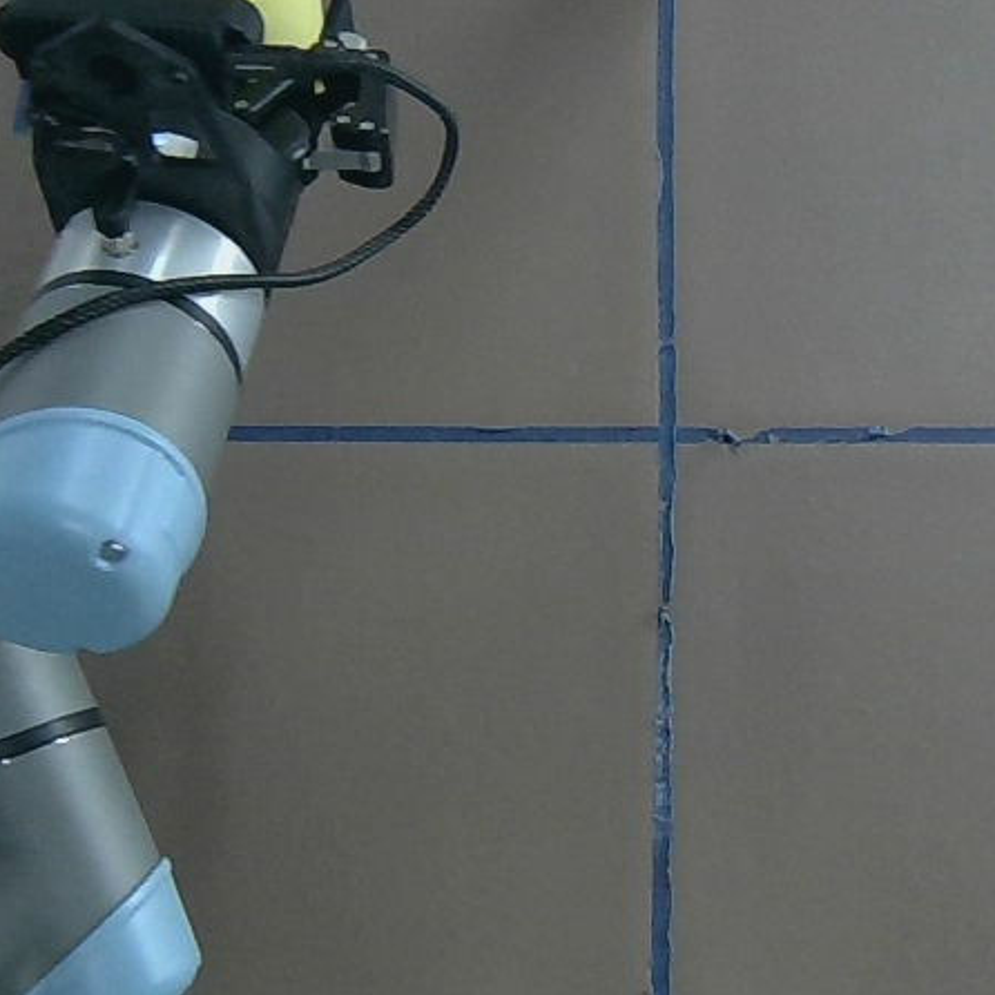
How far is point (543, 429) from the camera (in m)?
0.90
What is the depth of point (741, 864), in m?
0.81
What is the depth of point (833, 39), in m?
0.99
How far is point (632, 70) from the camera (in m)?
0.99
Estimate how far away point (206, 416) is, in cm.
52.8
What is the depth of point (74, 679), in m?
0.57
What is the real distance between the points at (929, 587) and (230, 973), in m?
0.42
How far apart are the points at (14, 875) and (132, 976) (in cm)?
5.4
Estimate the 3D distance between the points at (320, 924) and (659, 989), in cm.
17.7
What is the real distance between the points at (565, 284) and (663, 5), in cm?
21.9
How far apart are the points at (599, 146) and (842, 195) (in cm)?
15.4
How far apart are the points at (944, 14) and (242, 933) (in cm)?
70.8
